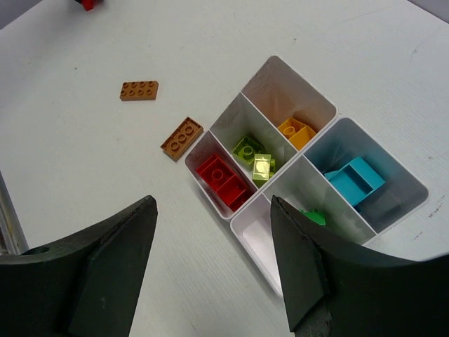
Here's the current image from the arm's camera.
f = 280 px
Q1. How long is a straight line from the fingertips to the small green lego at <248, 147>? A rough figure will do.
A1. 0.23 m

